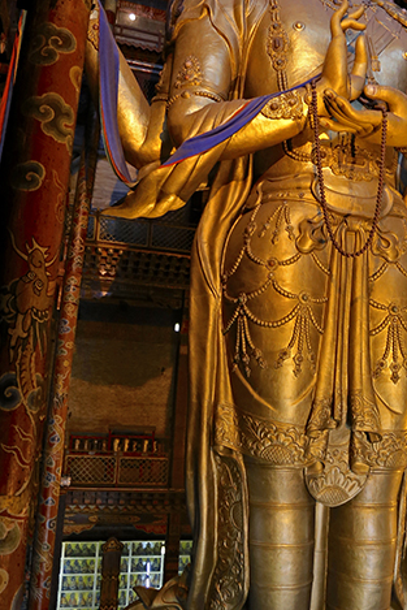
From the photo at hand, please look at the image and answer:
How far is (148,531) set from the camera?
1060 cm

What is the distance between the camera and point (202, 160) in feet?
9.30

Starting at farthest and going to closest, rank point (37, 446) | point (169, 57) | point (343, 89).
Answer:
point (169, 57), point (343, 89), point (37, 446)

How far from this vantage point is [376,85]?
278 cm

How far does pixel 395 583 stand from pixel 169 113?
102 inches

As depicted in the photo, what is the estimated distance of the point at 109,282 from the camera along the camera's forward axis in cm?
1015

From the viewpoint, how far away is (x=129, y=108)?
3.04 m

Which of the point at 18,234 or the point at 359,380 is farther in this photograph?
the point at 359,380

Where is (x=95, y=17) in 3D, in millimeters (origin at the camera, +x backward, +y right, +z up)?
(-2839, -465, 1253)

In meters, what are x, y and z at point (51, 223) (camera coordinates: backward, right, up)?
(-1.95, -0.45, 0.24)

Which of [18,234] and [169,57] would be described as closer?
[18,234]

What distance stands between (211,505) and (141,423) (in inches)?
345

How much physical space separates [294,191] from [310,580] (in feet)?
6.05

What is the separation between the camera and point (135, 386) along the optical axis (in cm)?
1181

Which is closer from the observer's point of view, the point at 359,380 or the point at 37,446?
the point at 37,446

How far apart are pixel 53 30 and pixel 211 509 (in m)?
2.14

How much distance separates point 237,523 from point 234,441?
1.23ft

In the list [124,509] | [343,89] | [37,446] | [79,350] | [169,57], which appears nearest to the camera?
[37,446]

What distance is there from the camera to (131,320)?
39.5 ft

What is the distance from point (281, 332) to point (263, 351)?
12cm

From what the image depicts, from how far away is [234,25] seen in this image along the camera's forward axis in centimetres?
330

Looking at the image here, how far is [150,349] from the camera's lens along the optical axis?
39.6ft

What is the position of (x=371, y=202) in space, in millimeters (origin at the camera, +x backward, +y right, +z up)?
(-3119, 841, 513)
